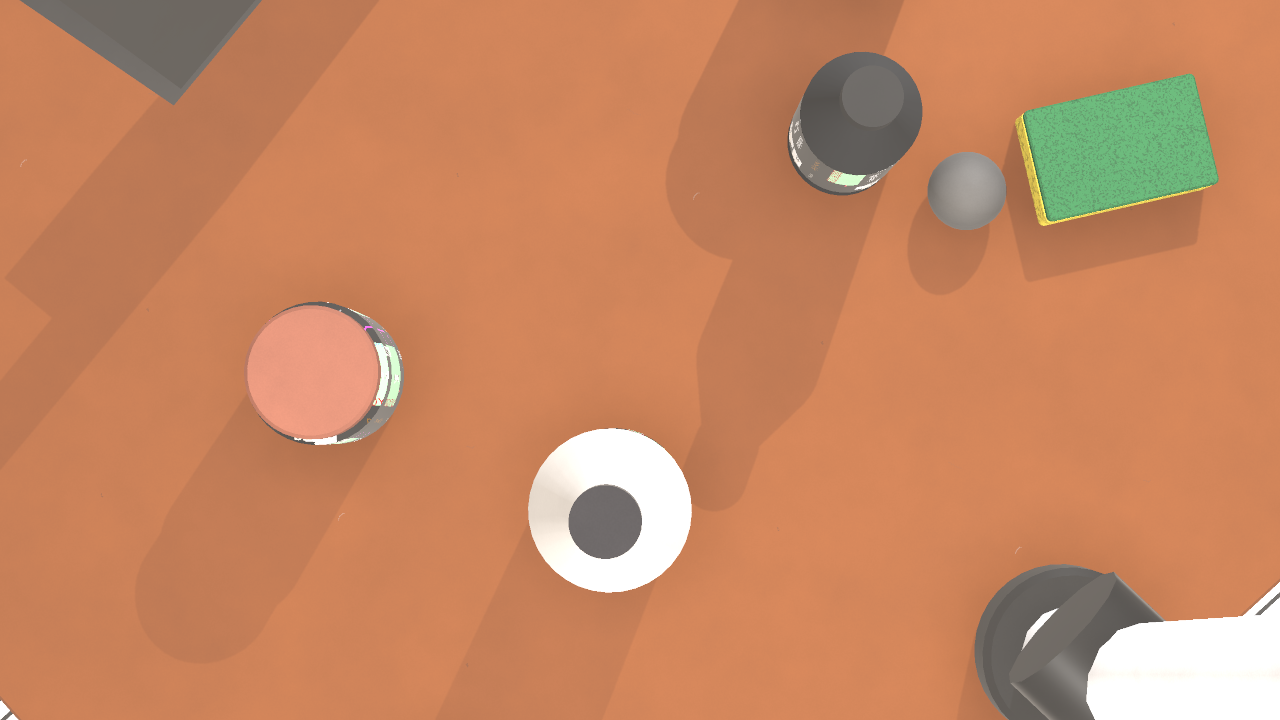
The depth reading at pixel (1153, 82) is 109.7 cm.
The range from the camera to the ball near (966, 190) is 108.2 cm.
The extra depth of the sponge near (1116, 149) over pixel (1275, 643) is 35.1 cm.
